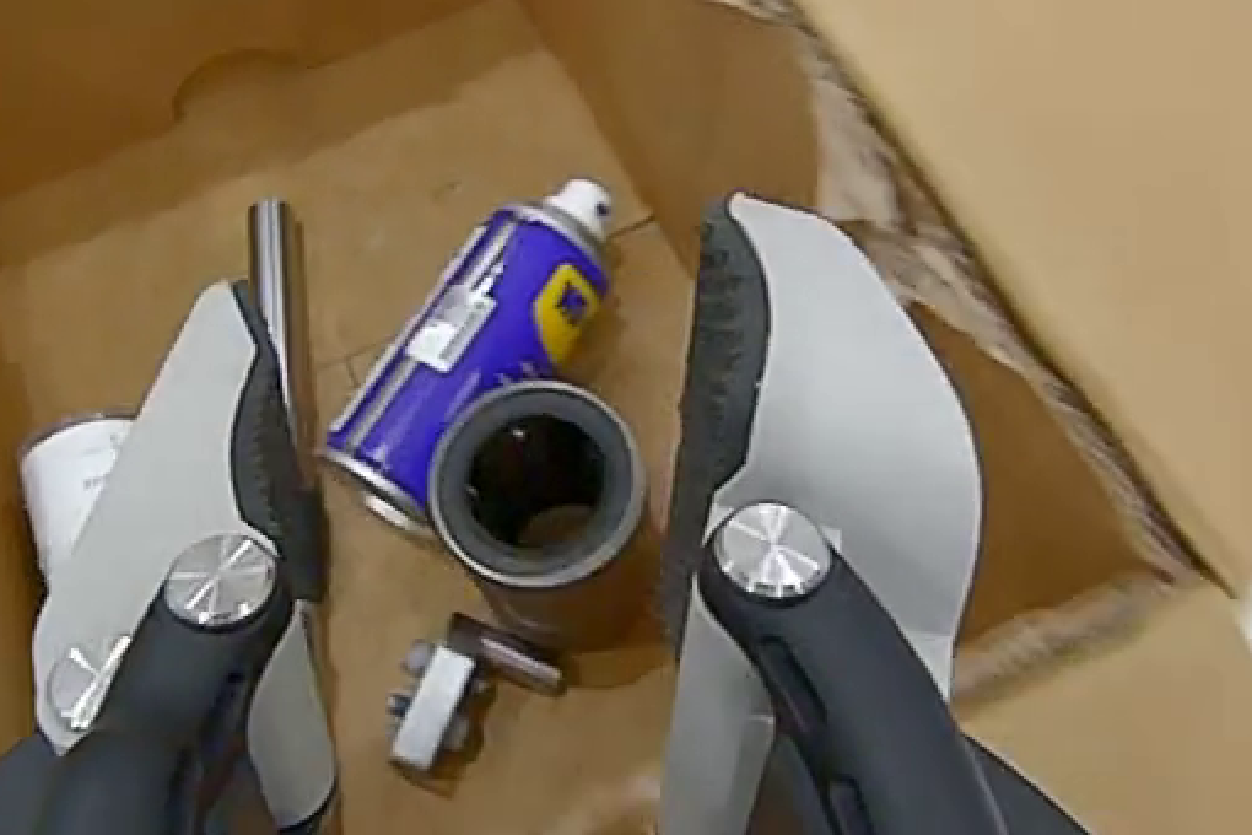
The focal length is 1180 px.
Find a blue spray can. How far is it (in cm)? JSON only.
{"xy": [484, 322], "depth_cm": 33.1}
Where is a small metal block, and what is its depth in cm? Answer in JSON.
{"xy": [445, 701], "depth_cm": 30.2}
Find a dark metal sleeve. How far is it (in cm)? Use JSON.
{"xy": [551, 492], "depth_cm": 30.8}
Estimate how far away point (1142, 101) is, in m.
0.21
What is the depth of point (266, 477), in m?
0.10
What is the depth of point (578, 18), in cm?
36.7
